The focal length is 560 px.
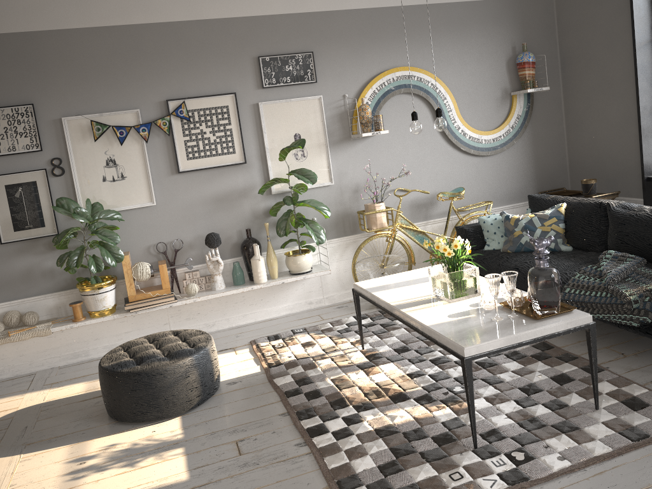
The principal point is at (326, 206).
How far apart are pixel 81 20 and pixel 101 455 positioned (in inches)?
126

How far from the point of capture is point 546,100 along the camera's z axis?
5762mm

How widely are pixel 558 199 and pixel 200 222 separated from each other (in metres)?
2.99

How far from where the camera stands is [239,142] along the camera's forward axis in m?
4.83

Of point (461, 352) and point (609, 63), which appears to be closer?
point (461, 352)

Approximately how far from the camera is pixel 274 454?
2.82 metres

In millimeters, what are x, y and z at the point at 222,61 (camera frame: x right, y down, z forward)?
(-873, -1220, 4753)

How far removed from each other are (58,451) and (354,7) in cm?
409

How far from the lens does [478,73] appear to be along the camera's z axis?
5501 mm

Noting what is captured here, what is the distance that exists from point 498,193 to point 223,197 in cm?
275

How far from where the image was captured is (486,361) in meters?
3.49

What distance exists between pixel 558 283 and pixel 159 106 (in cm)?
335

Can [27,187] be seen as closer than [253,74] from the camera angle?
Yes

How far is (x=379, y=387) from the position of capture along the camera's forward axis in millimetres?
3351

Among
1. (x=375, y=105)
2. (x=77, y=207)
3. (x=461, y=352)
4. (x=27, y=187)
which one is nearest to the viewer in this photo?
(x=461, y=352)

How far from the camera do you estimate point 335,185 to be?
5.14m

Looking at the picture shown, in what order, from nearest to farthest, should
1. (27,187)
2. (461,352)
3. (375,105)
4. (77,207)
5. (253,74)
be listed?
(461,352), (77,207), (27,187), (253,74), (375,105)

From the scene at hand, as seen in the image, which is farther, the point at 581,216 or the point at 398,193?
the point at 398,193

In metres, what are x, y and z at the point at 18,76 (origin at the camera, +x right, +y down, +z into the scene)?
(-2.35, -0.99, 4.31)

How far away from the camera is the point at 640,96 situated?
489 cm

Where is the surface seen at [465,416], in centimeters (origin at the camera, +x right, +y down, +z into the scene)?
(71, 108, 289)

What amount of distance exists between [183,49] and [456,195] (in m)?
2.73

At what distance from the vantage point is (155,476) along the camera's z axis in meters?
2.76
